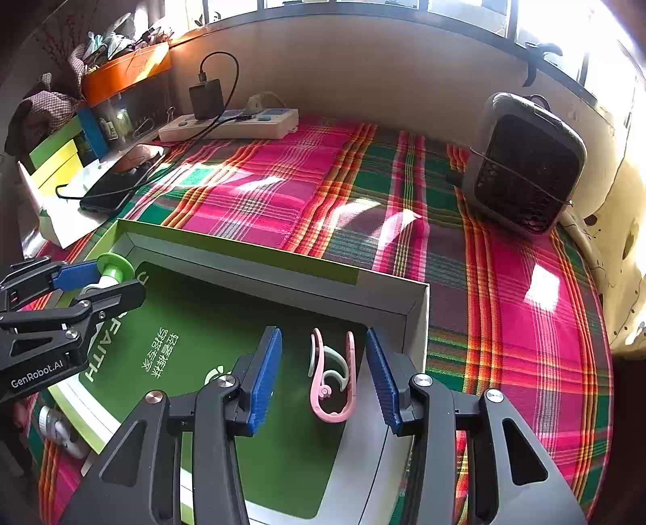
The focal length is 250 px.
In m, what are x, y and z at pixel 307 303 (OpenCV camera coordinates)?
(-0.009, 0.020, 0.152)

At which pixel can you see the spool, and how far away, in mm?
(113,269), 126 mm

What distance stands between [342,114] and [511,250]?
1.113 ft

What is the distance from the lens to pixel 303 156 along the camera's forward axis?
272 mm

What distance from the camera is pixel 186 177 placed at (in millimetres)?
251

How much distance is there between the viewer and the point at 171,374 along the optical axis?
0.121 meters

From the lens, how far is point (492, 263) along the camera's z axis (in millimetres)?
179

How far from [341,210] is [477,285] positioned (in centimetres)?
12.9

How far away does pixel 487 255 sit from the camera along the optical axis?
18.4 cm

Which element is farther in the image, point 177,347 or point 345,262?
point 345,262

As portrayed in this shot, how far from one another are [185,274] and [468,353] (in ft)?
0.672

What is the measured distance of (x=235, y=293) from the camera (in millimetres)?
157

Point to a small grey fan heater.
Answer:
(525, 166)

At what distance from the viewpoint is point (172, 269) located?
0.168 m

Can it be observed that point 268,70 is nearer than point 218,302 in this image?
No

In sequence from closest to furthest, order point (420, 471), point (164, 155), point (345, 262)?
1. point (420, 471)
2. point (345, 262)
3. point (164, 155)

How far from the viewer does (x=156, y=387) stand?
0.377ft

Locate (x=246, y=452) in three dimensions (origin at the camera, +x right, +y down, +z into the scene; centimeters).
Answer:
(-3.9, 9.4, 9.9)

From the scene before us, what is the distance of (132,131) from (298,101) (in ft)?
1.251
